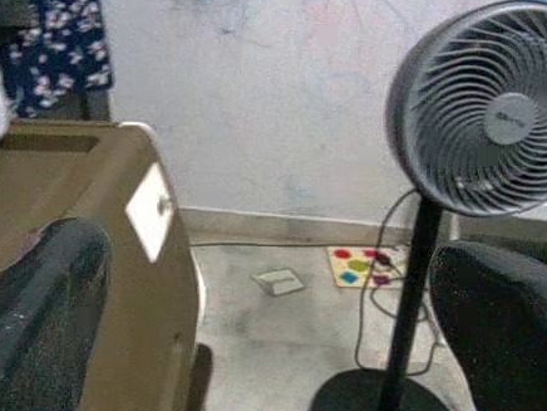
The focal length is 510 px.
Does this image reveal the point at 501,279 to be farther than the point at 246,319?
No

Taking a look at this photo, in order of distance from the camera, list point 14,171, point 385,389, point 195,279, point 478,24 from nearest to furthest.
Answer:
1. point 14,171
2. point 195,279
3. point 478,24
4. point 385,389

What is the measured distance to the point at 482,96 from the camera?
628 mm

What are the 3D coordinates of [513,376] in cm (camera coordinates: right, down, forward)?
(3.6, 2.5, 7.7)

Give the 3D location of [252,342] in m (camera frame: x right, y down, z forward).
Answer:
(-0.050, 0.322, 1.187)

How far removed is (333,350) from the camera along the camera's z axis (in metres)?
1.18

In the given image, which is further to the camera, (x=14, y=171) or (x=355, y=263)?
(x=355, y=263)

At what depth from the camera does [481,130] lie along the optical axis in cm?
64.0

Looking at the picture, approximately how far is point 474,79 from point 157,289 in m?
0.45

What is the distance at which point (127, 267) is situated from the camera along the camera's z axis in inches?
13.49

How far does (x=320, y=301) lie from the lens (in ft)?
4.37

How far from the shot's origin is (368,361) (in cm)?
116.1

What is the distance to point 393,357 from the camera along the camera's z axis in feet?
3.01

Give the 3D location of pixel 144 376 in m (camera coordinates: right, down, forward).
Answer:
(-0.088, 0.117, 0.340)

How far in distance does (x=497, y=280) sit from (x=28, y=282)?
0.07 meters

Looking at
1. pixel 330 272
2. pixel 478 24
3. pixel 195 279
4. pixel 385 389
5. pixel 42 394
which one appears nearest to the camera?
pixel 42 394

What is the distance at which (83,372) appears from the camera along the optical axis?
0.09 m

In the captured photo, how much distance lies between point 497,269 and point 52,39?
1160 millimetres

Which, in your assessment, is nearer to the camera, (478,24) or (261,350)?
(478,24)

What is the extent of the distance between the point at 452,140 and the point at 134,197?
425 mm

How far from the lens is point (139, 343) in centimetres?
34.1

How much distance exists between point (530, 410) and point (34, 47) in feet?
3.44

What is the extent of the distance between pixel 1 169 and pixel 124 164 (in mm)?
105
